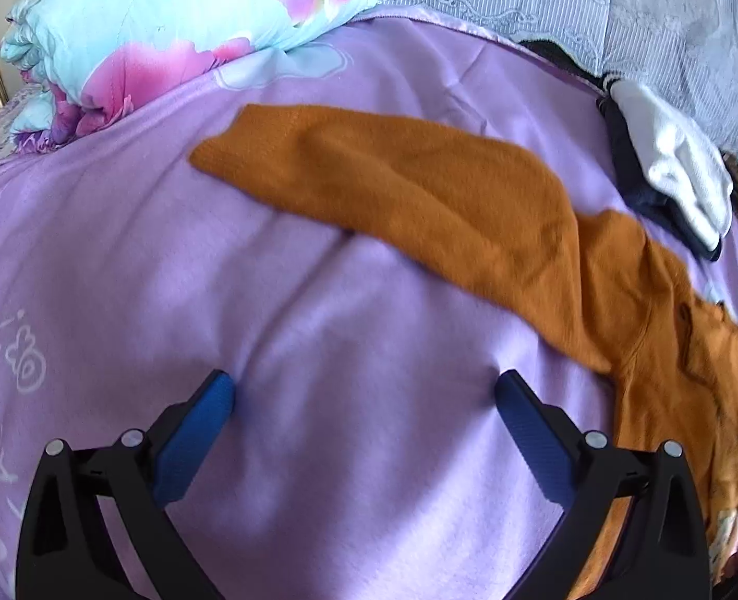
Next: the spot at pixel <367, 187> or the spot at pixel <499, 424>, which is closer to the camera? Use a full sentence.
Comparing the spot at pixel <367, 187> with the spot at pixel <499, 424>, the nearer to the camera is the spot at pixel <499, 424>.

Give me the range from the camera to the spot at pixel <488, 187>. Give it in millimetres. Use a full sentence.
The range from the camera to the spot at pixel <488, 187> is 149 mm.

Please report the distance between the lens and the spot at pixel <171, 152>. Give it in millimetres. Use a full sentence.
The z-distance from the camera to the spot at pixel <171, 152> is 155 mm.

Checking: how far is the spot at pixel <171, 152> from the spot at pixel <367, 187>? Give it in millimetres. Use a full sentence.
Between the spot at pixel <171, 152> and the spot at pixel <367, 187>, the distance is 128 mm.

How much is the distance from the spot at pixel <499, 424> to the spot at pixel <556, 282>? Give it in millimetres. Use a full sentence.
Between the spot at pixel <499, 424> and the spot at pixel <556, 282>, the distance is 74 mm.

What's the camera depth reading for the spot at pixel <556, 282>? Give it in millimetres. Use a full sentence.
The range from the camera to the spot at pixel <556, 282> is 135 mm.

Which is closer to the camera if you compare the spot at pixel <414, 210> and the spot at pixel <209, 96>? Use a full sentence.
When the spot at pixel <414, 210> and the spot at pixel <209, 96> are compared by distance to the camera, the closer is the spot at pixel <414, 210>.

